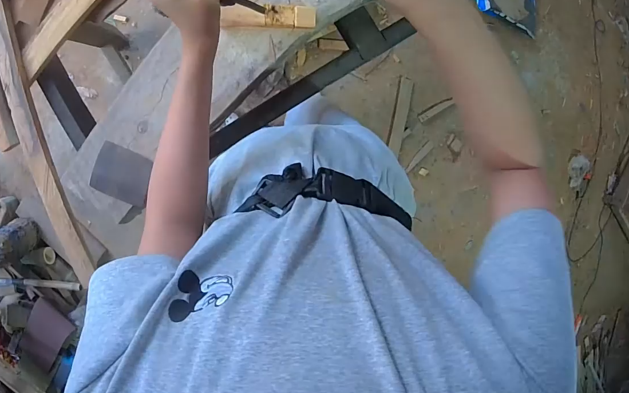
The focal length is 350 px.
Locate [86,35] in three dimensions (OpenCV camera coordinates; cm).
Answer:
(-70.2, -50.5, 85.3)

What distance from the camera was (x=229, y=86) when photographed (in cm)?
48.5

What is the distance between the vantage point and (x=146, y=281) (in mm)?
270

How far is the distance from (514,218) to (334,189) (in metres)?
0.179

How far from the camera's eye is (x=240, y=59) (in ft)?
1.562

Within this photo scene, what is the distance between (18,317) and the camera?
41.44 inches

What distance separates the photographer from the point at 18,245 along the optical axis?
945 millimetres

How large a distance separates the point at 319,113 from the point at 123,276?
1.668ft

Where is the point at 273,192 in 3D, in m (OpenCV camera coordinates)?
(-0.040, -0.004, 0.349)

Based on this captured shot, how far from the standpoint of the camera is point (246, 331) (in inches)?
8.18

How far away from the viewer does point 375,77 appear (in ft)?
4.088

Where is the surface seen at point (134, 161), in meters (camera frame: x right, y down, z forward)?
(-0.276, -0.050, 0.490)

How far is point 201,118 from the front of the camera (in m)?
0.330

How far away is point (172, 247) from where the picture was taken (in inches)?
12.47

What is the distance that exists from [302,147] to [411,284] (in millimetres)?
209

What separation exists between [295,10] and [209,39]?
19.9 cm
